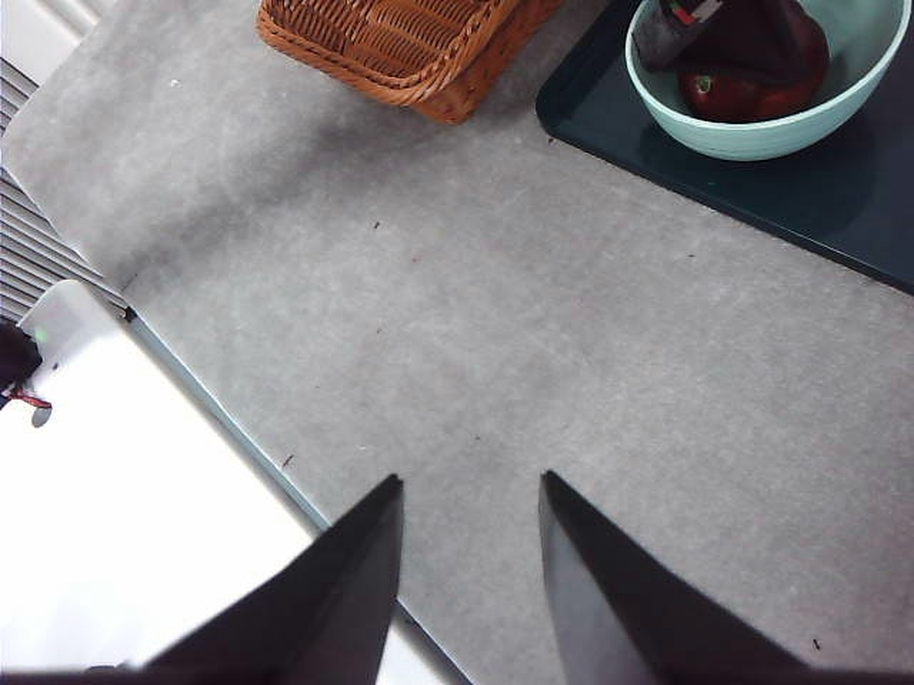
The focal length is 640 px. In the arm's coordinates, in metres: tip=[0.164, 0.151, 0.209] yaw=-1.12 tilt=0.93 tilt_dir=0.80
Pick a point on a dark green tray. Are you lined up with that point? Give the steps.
Dark green tray: at (839, 199)
Going straight down, the gripper lands at: (644, 600)
Offset right in the picture: about 0.111 m
Offset up in the picture: about 0.173 m
Picture right, in the arm's axes = (cos(yaw), sin(yaw)) = (cos(-1.12), sin(-1.12)) = (0.436, -0.900)
Picture up, in the arm's axes = (-sin(yaw), cos(yaw)) = (0.900, 0.436)
Move = offset right * picture right + offset up * picture up = 0.111 * (0.436, -0.900) + 0.173 * (0.900, 0.436) = (0.204, -0.024) m
New position = tip + move = (0.164, 0.151) + (0.204, -0.024) = (0.368, 0.127) m
Distance to move = sqrt(0.204^2 + (-0.024)^2) = 0.205 m
Lined up (within 0.02 m)? 0.205 >= 0.02, so no
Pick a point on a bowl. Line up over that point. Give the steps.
Bowl: at (864, 29)
Going straight down, the gripper lands at: (644, 600)
Offset right in the picture: about 0.135 m
Offset up in the picture: about 0.237 m
Picture right, in the arm's axes = (cos(yaw), sin(yaw)) = (cos(-1.12), sin(-1.12)) = (0.436, -0.900)
Picture up, in the arm's axes = (-sin(yaw), cos(yaw)) = (0.900, 0.436)
Move = offset right * picture right + offset up * picture up = 0.135 * (0.436, -0.900) + 0.237 * (0.900, 0.436) = (0.272, -0.018) m
New position = tip + move = (0.164, 0.151) + (0.272, -0.018) = (0.436, 0.133) m
Distance to move = sqrt(0.272^2 + (-0.018)^2) = 0.273 m
Lined up to begin with (within 0.02 m)? 0.273 >= 0.02, so no
